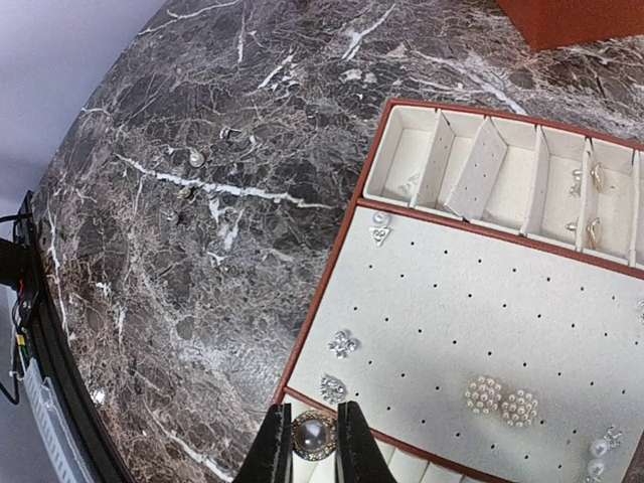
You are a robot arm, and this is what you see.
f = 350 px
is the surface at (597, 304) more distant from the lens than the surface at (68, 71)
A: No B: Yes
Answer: A
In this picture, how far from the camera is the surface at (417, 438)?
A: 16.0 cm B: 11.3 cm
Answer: B
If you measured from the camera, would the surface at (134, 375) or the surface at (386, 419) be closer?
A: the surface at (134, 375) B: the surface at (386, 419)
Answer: B
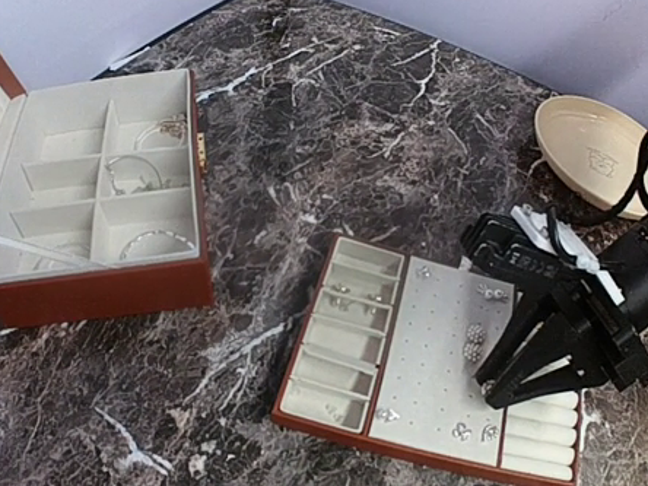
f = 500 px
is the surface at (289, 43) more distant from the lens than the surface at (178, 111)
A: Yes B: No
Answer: A
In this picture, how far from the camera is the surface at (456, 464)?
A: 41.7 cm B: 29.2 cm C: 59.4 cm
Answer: B
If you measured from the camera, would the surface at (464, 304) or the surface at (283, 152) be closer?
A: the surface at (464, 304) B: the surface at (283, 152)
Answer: A
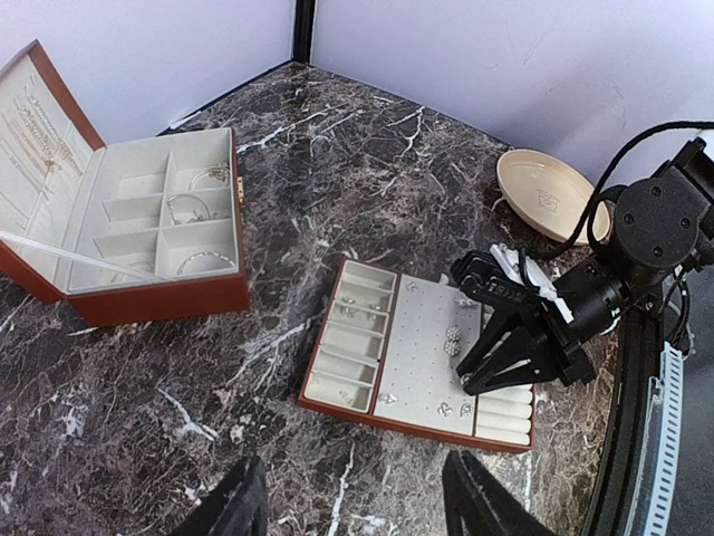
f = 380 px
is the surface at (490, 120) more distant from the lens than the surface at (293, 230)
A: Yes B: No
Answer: A
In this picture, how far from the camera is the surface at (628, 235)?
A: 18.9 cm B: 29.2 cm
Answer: A
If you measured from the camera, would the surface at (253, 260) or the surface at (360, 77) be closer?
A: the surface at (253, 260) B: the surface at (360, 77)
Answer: A
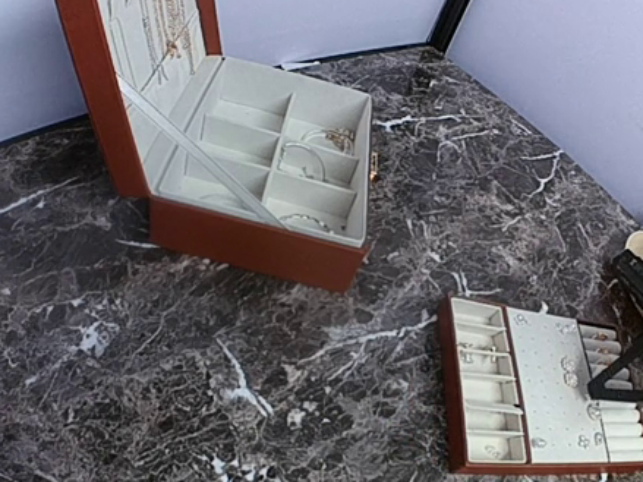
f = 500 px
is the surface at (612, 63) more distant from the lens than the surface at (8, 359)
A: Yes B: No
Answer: A
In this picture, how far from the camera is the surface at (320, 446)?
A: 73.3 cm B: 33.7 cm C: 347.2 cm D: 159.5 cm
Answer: B
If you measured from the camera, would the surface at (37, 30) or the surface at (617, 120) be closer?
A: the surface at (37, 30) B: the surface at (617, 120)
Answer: A
